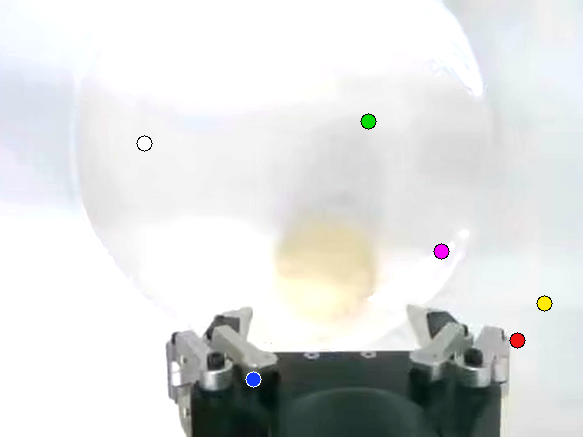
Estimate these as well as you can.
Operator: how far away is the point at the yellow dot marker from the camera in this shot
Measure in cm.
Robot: 35 cm.
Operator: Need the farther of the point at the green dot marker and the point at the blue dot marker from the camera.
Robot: The point at the green dot marker.
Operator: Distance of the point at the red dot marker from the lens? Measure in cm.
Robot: 35 cm.
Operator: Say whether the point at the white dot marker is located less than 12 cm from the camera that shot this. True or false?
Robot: False.
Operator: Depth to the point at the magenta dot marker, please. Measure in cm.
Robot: 33 cm.
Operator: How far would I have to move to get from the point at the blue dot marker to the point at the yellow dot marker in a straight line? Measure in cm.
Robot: 32 cm.
